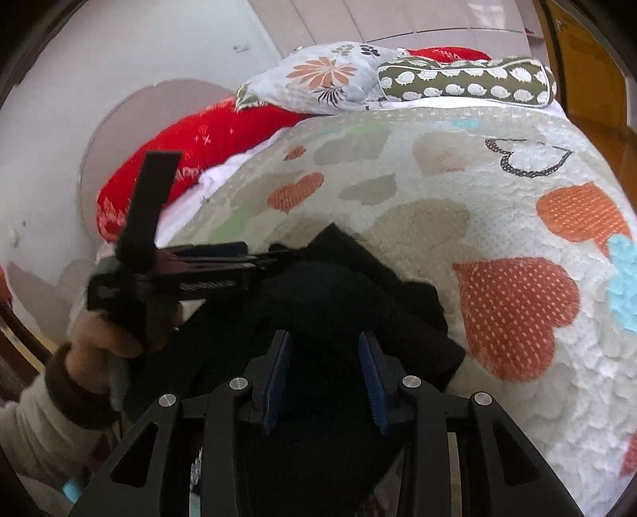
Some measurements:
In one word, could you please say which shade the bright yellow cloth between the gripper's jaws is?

Black

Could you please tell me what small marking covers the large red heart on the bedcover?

Small pale dots

Please tell me the depth of point (215, 95) as seen from the camera. Answer in inches. Roughly is fine. Digits only.

52

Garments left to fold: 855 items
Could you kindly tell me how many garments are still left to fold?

There are 855 items left to fold.

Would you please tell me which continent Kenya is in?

Kenya is in Africa.

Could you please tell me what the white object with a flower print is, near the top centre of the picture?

It is a pillow.

Which is at a greater distance from the camera, the point at (342, 302) or point (339, 204)?

point (339, 204)

